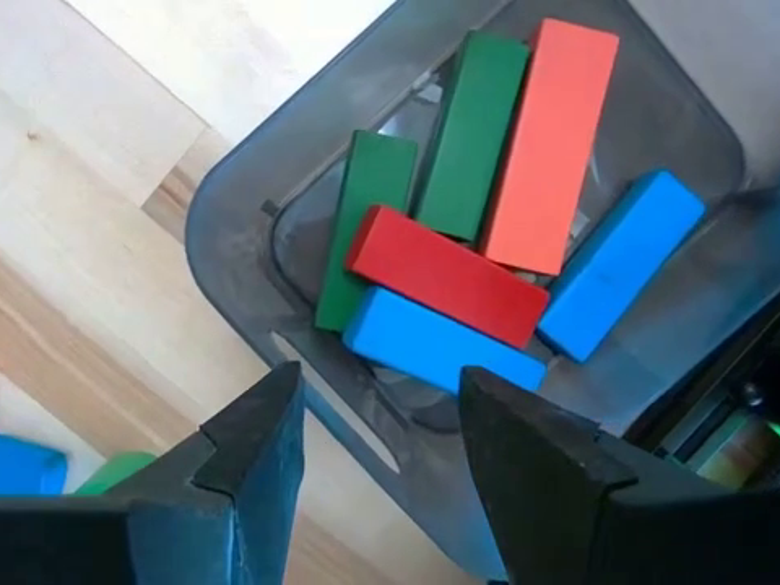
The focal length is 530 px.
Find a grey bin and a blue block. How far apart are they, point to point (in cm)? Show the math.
Grey bin: pixel (267, 195), depth ~ 21.1 cm
Blue block: pixel (624, 252), depth ~ 19.5 cm
Gap in the image plane ~ 13.7 cm
Depth gap = 21.1 - 19.5 = 1.6 cm
Straight-line distance = sqrt(gap in the image plane**2 + depth gap**2) = sqrt(13.7**2 + 1.6**2) = 13.8 cm
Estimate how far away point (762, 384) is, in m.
0.194
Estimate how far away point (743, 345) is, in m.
0.202
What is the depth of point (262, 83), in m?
0.208
